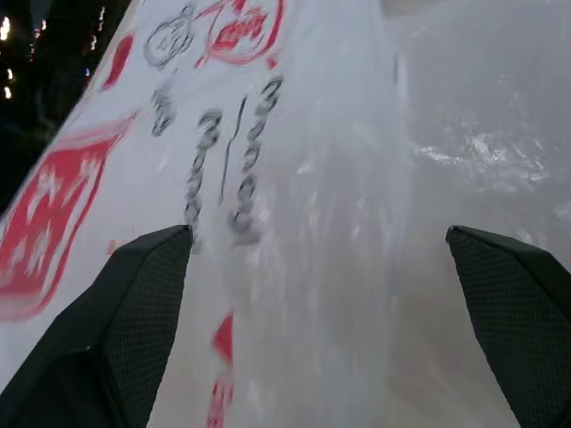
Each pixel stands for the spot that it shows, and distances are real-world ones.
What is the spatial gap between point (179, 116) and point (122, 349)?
13.0 cm

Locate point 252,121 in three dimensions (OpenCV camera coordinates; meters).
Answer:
(-0.013, -0.035, 0.143)

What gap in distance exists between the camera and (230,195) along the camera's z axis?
0.135 m

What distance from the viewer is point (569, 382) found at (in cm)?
6.4

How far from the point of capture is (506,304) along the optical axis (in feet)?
0.257

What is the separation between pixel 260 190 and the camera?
0.424 feet

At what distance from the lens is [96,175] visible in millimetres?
193

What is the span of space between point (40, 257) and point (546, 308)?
0.220m

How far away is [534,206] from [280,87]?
0.327ft

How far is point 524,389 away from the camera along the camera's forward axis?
2.83 inches

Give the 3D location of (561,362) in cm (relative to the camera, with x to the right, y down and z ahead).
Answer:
(4.7, 2.6, 6.4)

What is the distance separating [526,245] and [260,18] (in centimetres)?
14.2

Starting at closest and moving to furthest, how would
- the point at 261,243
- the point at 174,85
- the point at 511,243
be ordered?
the point at 511,243, the point at 261,243, the point at 174,85

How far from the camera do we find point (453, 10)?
167 millimetres

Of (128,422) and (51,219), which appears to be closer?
(128,422)

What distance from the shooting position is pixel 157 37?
21.1 centimetres

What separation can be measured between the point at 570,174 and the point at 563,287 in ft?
0.242

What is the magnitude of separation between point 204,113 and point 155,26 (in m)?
0.094

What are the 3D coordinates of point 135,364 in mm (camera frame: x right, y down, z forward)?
(-27, 28, 68)

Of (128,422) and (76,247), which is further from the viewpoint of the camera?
(76,247)

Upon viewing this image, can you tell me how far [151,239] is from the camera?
0.284 ft

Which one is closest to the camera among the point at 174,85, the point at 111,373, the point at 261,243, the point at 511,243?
the point at 111,373
